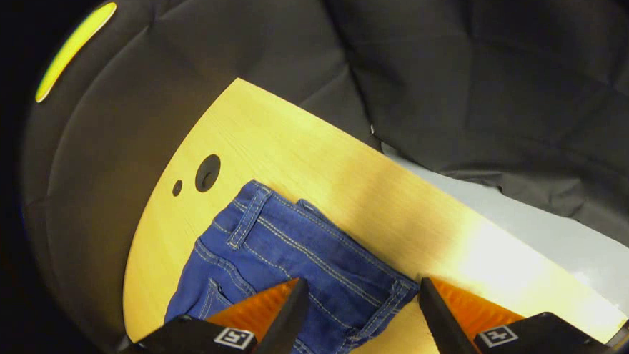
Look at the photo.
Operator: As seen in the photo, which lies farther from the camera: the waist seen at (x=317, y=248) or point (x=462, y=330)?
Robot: The waist seen at (x=317, y=248)
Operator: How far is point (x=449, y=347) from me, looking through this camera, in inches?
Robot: Around 2.2 inches
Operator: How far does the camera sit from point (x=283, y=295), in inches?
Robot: Around 4.5 inches
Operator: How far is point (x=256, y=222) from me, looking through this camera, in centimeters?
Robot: Around 16.4 centimeters
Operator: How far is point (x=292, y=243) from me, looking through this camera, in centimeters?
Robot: Around 14.8 centimeters
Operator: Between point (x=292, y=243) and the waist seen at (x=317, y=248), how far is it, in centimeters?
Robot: Around 1.9 centimeters
